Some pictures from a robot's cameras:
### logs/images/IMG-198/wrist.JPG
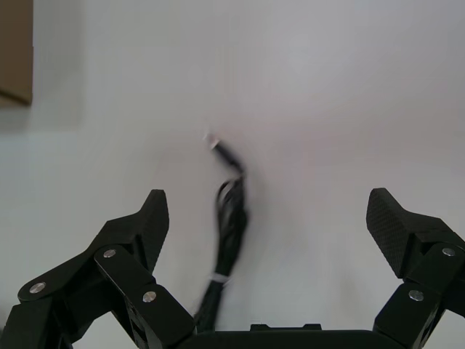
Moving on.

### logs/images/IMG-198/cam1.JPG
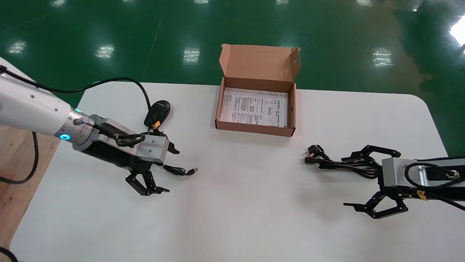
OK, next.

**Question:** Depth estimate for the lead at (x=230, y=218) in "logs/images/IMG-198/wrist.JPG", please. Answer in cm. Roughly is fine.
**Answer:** 25 centimetres

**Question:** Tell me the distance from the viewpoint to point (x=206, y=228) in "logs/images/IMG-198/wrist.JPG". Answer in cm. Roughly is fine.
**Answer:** 25 centimetres

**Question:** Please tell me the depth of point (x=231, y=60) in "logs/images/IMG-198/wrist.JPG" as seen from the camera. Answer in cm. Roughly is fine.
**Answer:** 26 centimetres

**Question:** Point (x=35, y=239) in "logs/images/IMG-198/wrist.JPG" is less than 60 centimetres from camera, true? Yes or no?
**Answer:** Yes

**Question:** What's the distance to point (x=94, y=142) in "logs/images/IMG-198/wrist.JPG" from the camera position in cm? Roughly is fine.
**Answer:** 27 centimetres

